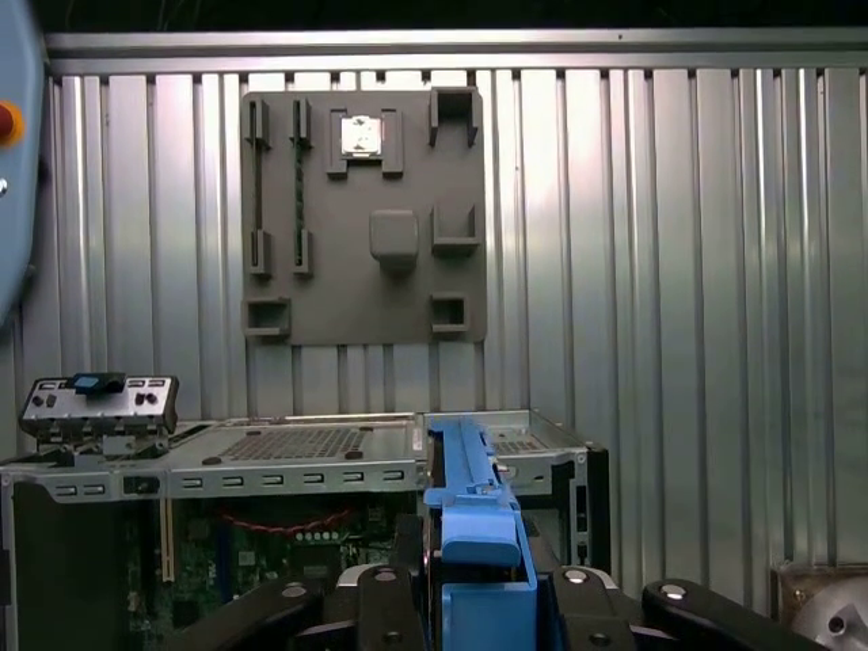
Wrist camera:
Horizontal centring check: should the green circuit board @ (239, 543) move left or right, with the camera held still? Answer in JSON.
Answer:
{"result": "right"}
Does the grey parts holder @ (362, 182) measure more than 50 cm in width? Answer in JSON.
Answer:
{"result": false}
The spot occupied by the green circuit board @ (239, 543) is where the grey parts holder @ (362, 182) needs to end up; what move in the camera's left/right, up/down and forward/back directions gets it there? [cm] No need to be exact. Count right and down and forward as positive. Answer in JSON.
Answer:
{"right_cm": -10, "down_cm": 30, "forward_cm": -1}
